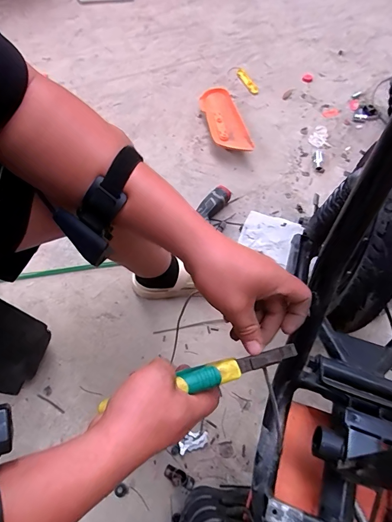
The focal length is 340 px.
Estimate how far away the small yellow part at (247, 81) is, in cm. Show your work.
Edge pixels: (237, 68), (257, 94)
True span ≈ 12.9 cm
Span in the image = √((257 − 237)² + (94 − 68)²) = 33 px
Distance = focal length × true span / span in the image = 340 × 12.9 / 33 = 132.9 cm
